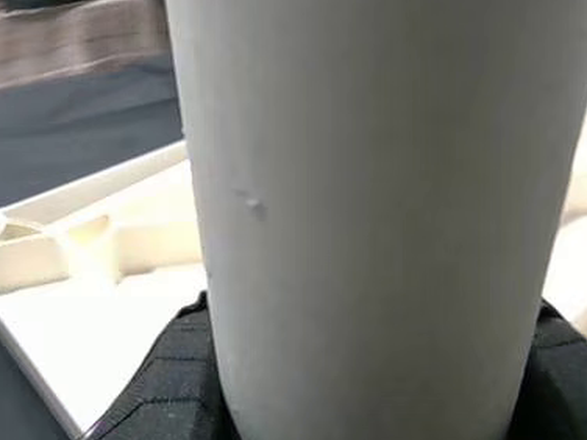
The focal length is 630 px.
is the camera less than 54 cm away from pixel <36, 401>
Yep

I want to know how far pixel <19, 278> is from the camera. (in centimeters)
34.6 cm

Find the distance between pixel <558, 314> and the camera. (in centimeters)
8.0 cm

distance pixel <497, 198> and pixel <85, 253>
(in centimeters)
32.8 cm

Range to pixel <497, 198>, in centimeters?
5.4 cm

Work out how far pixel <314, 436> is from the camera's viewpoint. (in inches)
2.4 in

